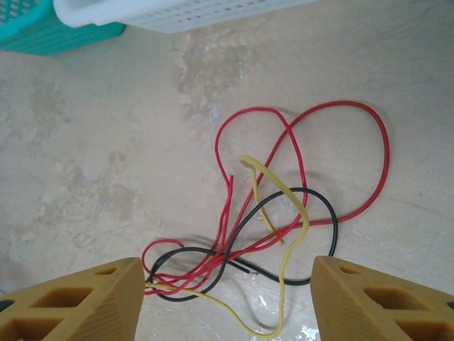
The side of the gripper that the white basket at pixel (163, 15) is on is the left.
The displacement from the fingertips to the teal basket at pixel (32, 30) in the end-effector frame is 20.4 centimetres left, 7.1 centimetres up and 25.1 centimetres forward.
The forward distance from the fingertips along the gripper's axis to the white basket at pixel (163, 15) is 19.5 centimetres.
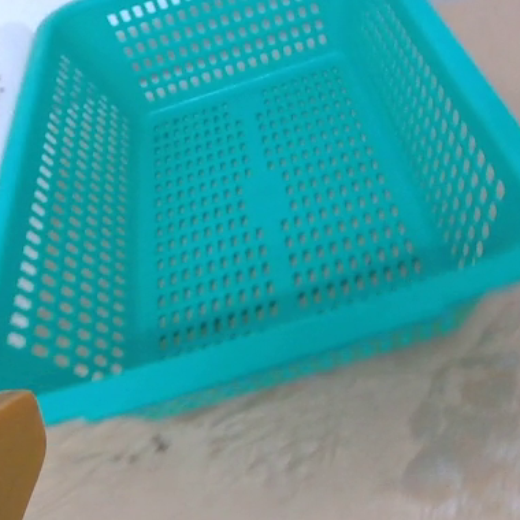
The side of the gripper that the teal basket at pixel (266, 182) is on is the left.
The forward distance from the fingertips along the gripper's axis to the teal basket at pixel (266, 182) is 29.6 centimetres.
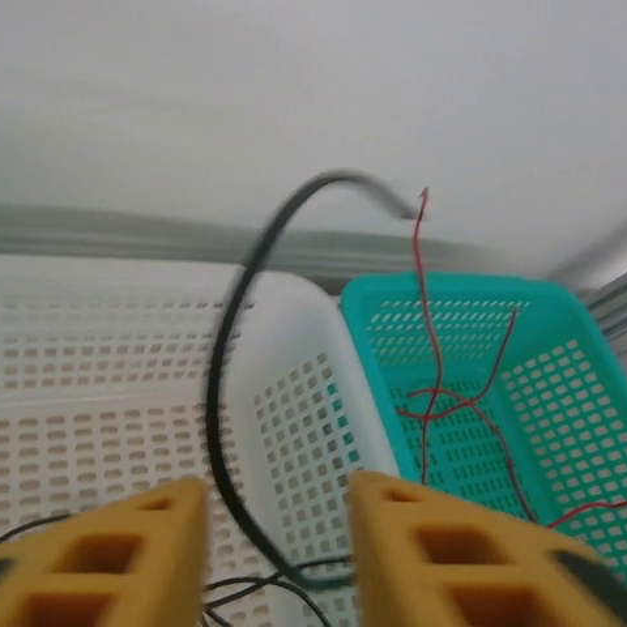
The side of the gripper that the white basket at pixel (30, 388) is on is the left.
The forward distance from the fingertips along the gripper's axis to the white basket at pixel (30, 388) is 18.9 centimetres.
